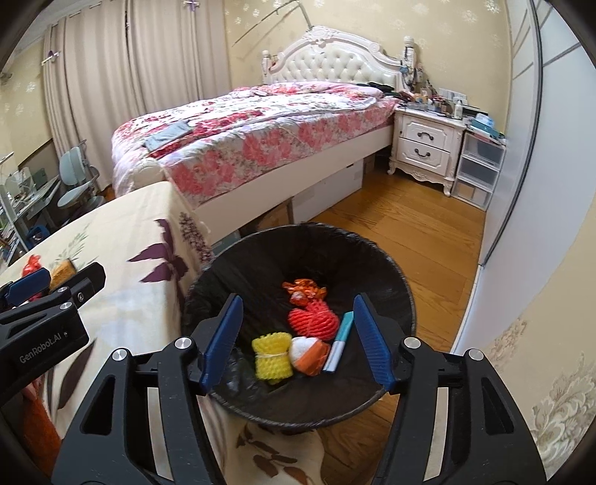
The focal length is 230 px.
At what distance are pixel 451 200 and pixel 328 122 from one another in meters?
1.086

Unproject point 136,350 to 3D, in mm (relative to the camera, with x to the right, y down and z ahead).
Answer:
(-130, 88, 135)

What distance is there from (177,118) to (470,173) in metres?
2.001

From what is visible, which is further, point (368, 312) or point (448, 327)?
point (448, 327)

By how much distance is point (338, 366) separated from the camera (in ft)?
0.850

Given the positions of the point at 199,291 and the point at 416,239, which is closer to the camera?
the point at 199,291

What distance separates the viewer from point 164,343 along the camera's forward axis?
147 mm

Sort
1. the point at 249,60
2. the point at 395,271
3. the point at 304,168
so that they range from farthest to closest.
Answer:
the point at 249,60 → the point at 304,168 → the point at 395,271

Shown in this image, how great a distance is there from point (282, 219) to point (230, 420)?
3.272ft

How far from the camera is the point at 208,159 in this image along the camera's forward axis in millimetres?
651

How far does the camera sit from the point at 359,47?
1.482m

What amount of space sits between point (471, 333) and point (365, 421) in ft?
1.515

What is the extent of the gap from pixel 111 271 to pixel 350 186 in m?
1.404

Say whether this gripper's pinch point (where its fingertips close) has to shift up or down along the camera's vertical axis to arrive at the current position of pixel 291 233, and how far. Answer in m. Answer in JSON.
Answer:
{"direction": "up", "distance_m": 0.047}

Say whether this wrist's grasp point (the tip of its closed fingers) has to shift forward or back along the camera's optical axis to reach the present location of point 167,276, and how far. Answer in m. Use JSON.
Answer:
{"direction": "forward", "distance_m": 0.080}

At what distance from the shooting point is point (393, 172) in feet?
5.433

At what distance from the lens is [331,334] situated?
0.965 feet

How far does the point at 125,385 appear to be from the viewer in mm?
47

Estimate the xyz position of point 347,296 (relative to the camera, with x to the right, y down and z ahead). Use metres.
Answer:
(0.075, 0.085, 0.343)

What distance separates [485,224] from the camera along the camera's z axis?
112.8cm

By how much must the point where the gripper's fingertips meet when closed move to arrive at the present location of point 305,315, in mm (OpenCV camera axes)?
(8, 70, 187)

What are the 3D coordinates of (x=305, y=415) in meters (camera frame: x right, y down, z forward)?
(0.006, 0.155, 0.162)

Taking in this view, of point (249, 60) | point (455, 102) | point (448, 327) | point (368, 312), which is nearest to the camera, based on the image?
point (368, 312)

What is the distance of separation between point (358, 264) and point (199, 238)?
0.299 meters

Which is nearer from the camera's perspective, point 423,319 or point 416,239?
point 423,319

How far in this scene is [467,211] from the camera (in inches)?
50.21

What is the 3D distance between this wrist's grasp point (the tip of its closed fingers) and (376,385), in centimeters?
13.0
